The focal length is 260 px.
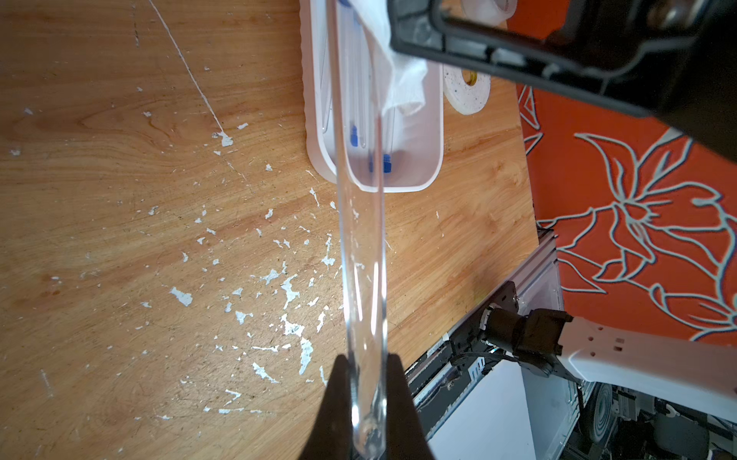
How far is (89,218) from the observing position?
7.78 inches

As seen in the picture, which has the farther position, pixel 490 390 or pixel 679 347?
pixel 490 390

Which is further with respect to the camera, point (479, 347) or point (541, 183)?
point (541, 183)

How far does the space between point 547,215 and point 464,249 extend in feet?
1.13

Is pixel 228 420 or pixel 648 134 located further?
pixel 648 134

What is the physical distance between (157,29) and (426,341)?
46.1 cm

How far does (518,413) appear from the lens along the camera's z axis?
0.57m

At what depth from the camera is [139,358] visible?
0.711 ft

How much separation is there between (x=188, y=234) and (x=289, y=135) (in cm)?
13.3

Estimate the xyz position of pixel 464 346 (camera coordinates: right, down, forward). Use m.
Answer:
(0.160, 0.203, 0.452)

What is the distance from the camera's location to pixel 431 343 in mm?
412

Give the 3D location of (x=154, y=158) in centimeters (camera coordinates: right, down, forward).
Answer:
(-18.5, -5.1, 21.7)

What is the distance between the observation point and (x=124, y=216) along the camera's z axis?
0.684ft

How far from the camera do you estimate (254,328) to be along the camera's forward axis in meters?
0.27

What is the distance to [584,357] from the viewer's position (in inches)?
13.57

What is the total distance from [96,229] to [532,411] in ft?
2.73

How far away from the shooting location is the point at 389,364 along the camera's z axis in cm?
8.6
